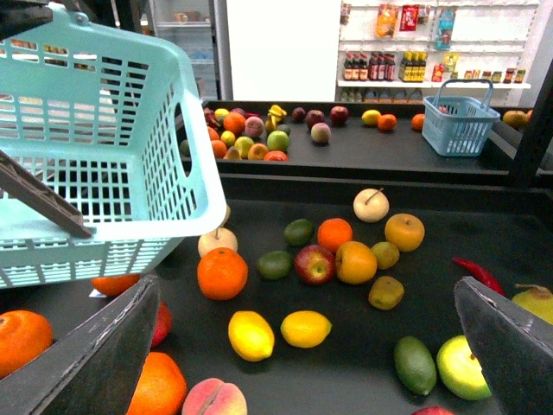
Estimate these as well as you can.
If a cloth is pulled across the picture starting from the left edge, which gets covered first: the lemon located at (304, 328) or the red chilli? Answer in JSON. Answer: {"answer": "the lemon"}
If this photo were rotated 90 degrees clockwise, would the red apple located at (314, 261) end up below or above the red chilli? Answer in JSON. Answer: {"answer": "above"}
